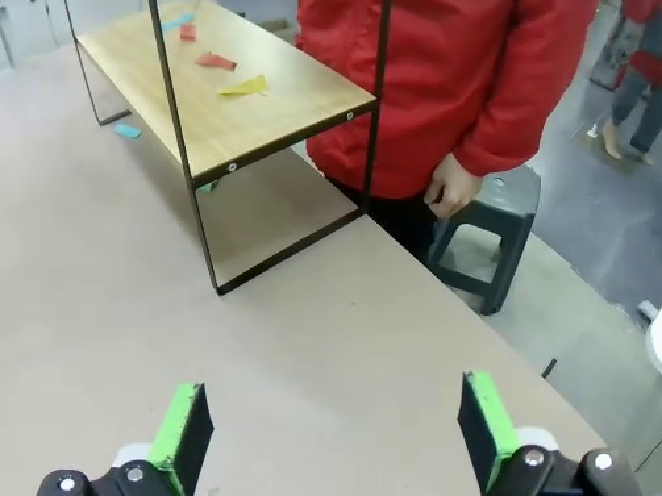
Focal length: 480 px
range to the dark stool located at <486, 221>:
131.4 centimeters
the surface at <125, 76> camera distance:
47.0 centimeters
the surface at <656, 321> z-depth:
52.0 centimeters
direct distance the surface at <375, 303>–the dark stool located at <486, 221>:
93.0 centimeters
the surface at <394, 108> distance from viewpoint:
64.7 centimeters
